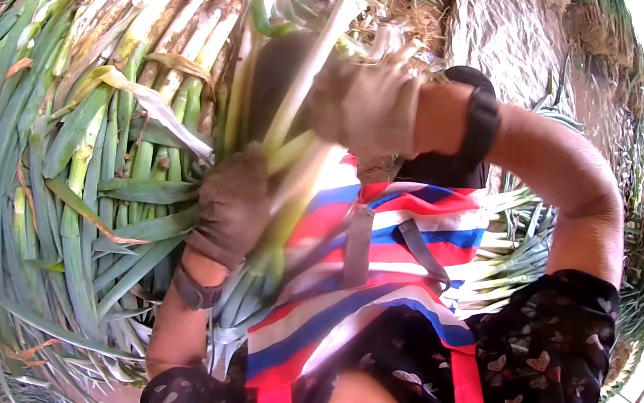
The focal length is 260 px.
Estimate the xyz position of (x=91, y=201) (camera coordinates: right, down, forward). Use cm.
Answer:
(-28.8, 0.4, 23.5)

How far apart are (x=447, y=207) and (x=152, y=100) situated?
43.0 centimetres

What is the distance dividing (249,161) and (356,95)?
0.151 meters

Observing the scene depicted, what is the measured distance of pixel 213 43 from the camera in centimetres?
32.2

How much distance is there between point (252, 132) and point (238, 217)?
0.192 meters

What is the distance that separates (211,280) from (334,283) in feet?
0.486

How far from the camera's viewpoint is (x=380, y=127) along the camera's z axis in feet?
0.667

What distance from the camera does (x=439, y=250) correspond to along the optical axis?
0.355 meters

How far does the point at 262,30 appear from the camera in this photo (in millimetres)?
354

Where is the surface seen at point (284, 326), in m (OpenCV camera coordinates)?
(-0.037, 0.128, 0.247)

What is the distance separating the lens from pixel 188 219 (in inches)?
11.46

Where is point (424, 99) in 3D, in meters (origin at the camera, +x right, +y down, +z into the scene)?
(0.083, -0.080, 0.188)

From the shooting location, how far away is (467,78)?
33.5 centimetres

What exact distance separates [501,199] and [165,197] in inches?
41.72

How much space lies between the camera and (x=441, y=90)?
0.183m

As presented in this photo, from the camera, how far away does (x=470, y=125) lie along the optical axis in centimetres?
17.9

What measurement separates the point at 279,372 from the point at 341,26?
1.284 ft

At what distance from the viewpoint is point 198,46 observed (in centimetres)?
30.7
